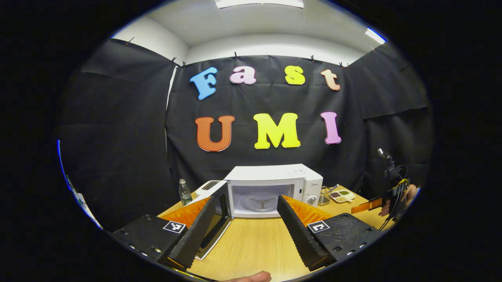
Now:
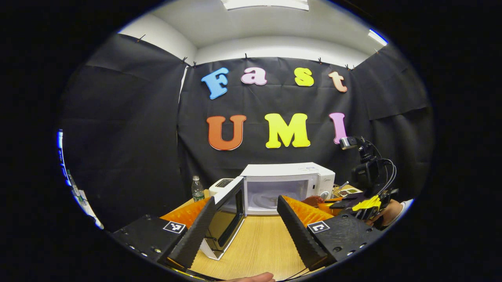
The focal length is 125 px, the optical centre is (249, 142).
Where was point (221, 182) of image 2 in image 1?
[208, 185]
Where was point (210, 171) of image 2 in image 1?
[199, 172]
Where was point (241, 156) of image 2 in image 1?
[230, 158]
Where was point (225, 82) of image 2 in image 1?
[213, 82]
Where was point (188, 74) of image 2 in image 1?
[177, 74]
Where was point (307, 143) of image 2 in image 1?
[297, 143]
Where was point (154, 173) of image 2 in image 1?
[145, 175]
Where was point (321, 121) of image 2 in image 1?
[312, 120]
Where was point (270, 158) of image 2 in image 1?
[258, 159]
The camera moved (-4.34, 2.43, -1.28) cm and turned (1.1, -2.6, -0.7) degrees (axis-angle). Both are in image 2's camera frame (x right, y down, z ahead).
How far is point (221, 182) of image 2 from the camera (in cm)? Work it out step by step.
Same point in image 1: (208, 185)
Lens distortion: too large to triangulate
Depth: about 60.1 cm
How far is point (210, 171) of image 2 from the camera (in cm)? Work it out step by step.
Same point in image 1: (199, 172)
Lens distortion: too large to triangulate
Depth: about 88.5 cm
